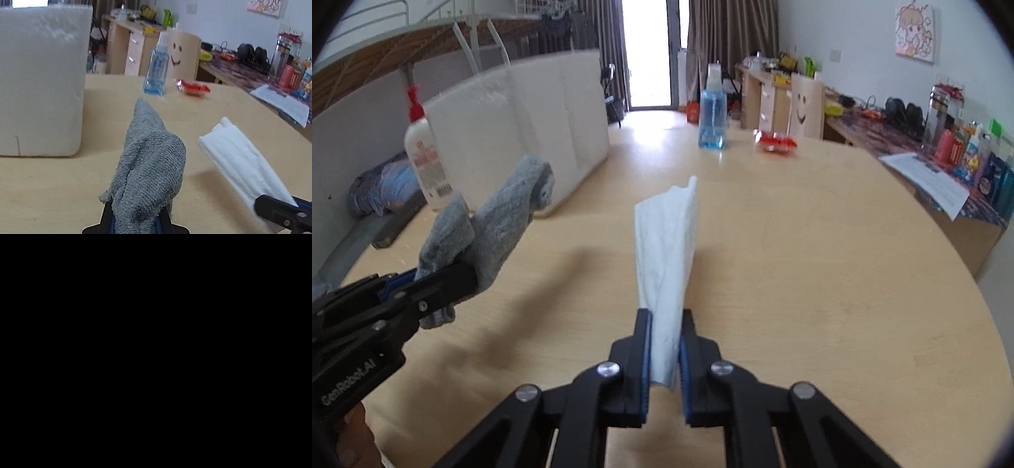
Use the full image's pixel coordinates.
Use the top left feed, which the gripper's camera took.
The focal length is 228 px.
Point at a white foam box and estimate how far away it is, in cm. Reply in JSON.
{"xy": [10, 80], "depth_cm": 18.4}
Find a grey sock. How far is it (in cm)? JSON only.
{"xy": [147, 180], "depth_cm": 10.0}
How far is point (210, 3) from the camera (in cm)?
154.1
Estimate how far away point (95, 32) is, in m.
2.680
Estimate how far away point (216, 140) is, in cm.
21.6
